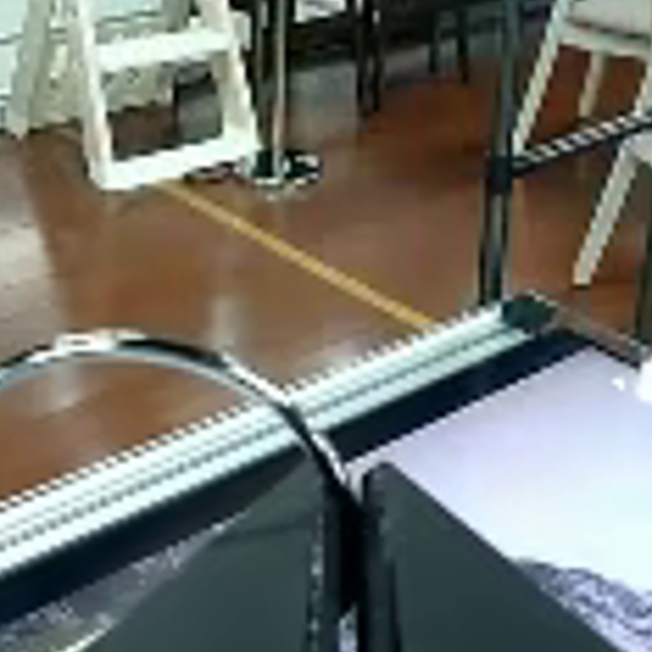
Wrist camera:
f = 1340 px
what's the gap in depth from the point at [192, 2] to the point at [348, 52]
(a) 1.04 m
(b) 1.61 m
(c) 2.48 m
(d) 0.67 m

(d) 0.67 m

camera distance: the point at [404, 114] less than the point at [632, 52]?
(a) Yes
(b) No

(b) No

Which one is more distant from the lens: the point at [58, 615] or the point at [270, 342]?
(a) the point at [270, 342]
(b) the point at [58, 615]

(a) the point at [270, 342]

